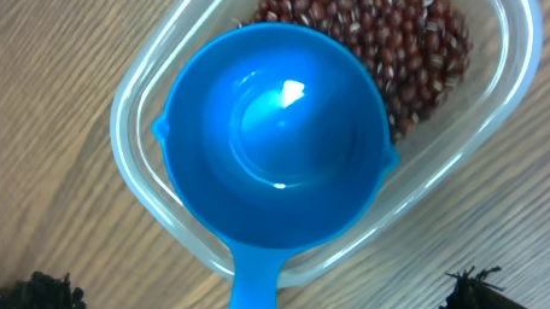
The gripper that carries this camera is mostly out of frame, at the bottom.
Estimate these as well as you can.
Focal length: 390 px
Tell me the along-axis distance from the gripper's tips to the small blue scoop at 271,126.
3.9 in

